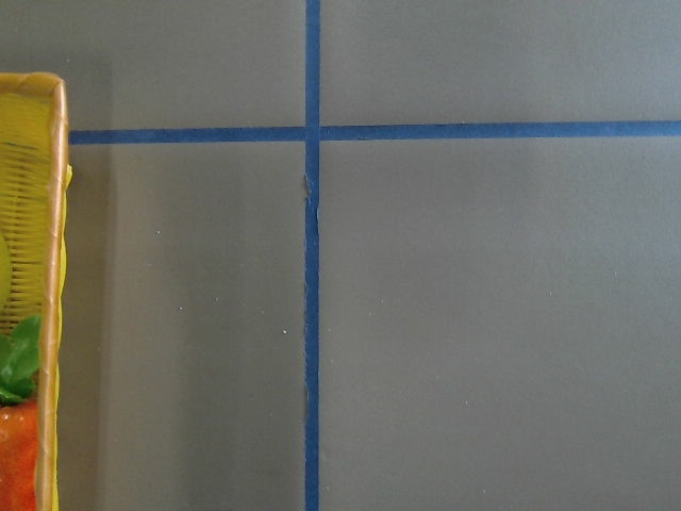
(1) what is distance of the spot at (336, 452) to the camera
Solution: 353 mm
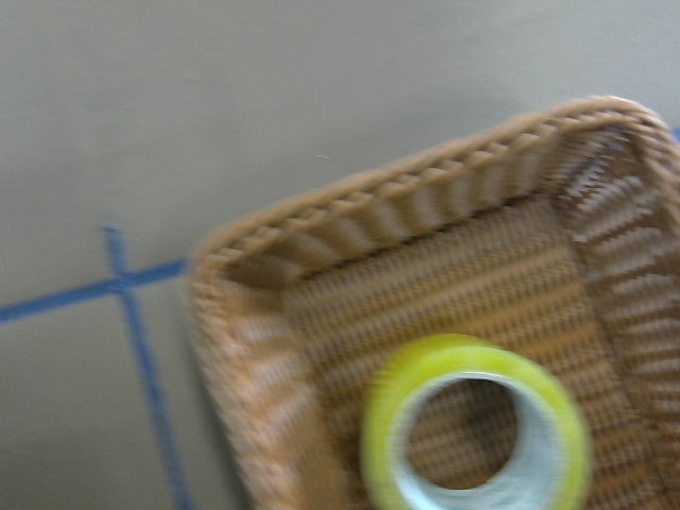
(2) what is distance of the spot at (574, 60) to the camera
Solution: 290 mm
